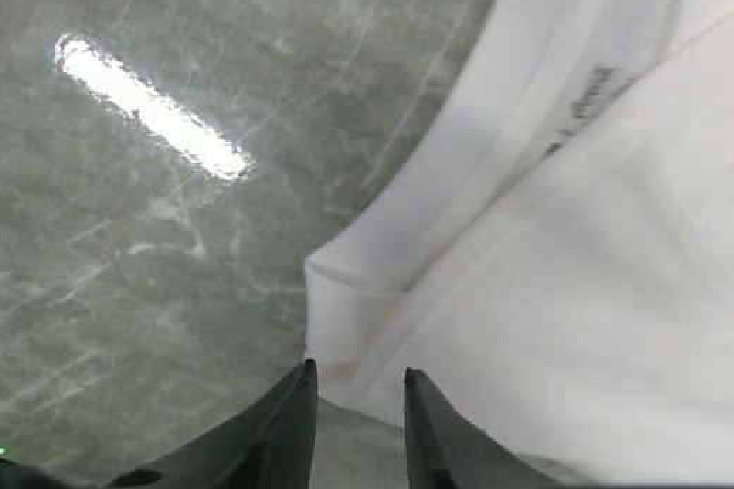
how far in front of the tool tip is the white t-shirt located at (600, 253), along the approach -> 6.1 centimetres
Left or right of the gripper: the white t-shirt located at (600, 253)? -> right
